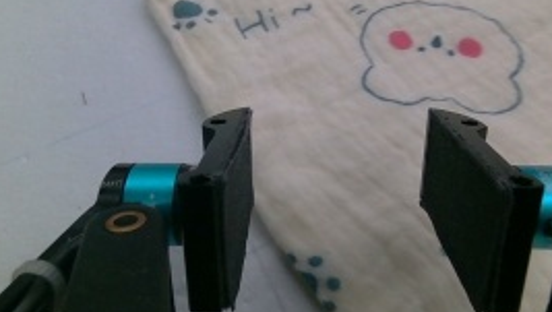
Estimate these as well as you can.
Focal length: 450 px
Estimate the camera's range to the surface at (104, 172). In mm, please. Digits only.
131
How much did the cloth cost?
Can't tell from the photo.
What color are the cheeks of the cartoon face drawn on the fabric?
The cartoon face has pinkish-red cheeks.
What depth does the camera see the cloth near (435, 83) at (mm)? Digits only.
147
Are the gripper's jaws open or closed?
The gripper's jaws are open.
